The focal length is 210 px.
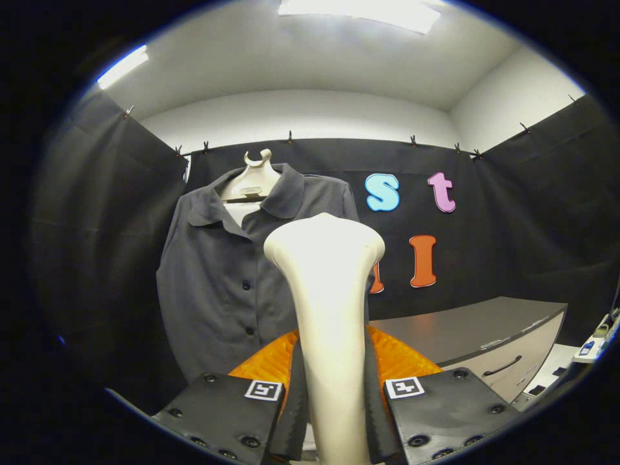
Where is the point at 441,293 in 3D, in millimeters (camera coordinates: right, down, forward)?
(735, 395, 982)

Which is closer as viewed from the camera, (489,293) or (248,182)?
(248,182)

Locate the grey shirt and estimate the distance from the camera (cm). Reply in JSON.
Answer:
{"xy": [221, 278], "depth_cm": 36.7}

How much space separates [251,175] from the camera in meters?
0.472

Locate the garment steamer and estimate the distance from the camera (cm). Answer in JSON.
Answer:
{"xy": [327, 290], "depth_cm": 11.8}

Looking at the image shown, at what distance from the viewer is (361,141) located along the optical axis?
1.251m

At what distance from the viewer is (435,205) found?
110.8cm

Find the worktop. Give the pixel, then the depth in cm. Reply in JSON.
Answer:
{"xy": [473, 327], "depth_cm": 32.9}

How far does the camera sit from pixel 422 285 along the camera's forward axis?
99.8cm

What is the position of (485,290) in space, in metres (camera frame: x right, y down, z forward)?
(1.106, 0.423, 0.955)

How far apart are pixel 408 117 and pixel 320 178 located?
2.539 meters

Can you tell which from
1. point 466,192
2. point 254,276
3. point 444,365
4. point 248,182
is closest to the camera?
point 444,365

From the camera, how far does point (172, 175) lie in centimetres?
108.6

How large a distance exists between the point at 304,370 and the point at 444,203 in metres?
1.349

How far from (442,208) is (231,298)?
1244 mm

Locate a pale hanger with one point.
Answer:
(253, 177)

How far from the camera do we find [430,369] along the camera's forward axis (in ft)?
0.217

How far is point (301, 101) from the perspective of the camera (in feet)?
6.935

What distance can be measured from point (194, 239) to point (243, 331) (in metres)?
0.229

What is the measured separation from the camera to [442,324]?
1.307ft
